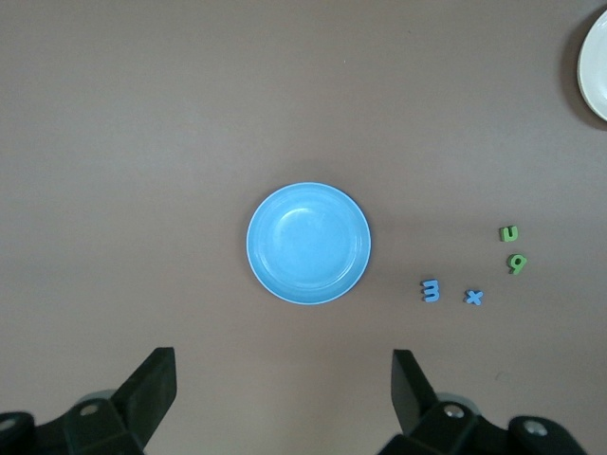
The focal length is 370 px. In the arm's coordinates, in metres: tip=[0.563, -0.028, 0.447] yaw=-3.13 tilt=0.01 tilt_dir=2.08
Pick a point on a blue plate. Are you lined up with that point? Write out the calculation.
Blue plate: pixel (308, 236)
Spot straight below the gripper: (299, 242)
Error right in the image ≈ 0.016 m
Error up in the image ≈ 0.011 m
Image right, in the arm's axes = (cos(yaw), sin(yaw)) = (cos(-3.13), sin(-3.13)) = (-1.000, -0.012)
Image up, in the arm's axes = (-sin(yaw), cos(yaw)) = (0.012, -1.000)
Move = error right × image right + error up × image up = 0.016 × (-1.000, -0.012) + 0.011 × (0.012, -1.000) = (-0.016, -0.011) m
Goal = tip + move = (0.563, -0.028) + (-0.016, -0.011) = (0.547, -0.039) m
Distance to move = √((-0.016)² + (-0.011)²) = 0.019 m
Lined up (within 0.02 m)? 0.019 < 0.02, so yes
